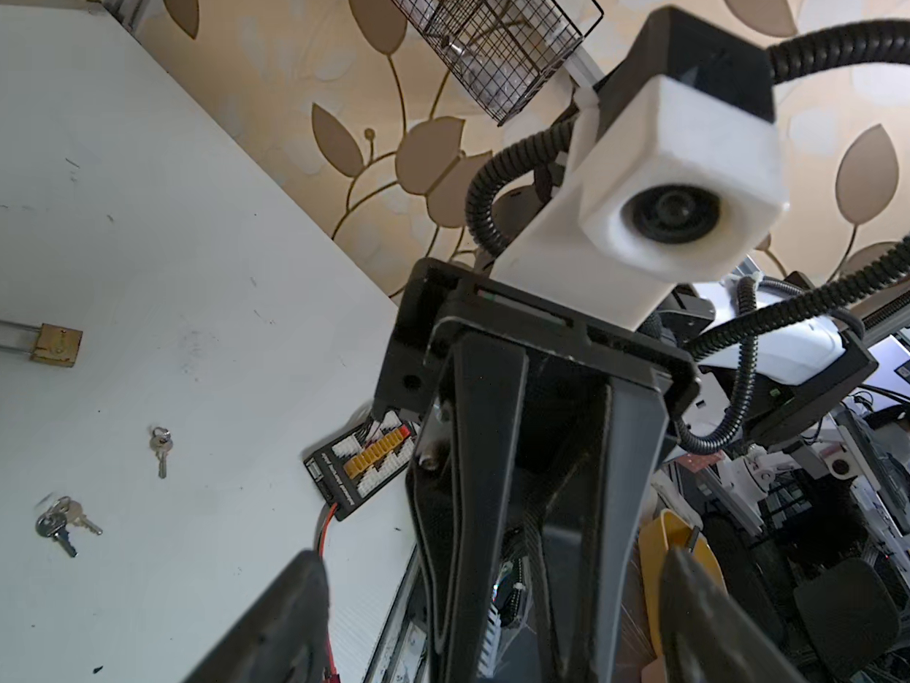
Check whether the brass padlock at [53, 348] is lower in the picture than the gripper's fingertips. no
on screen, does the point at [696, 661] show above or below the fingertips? below
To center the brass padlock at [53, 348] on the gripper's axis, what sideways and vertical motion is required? 13.3 inches to the left, then 4.5 inches down
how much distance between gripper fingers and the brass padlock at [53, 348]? 17.5 inches
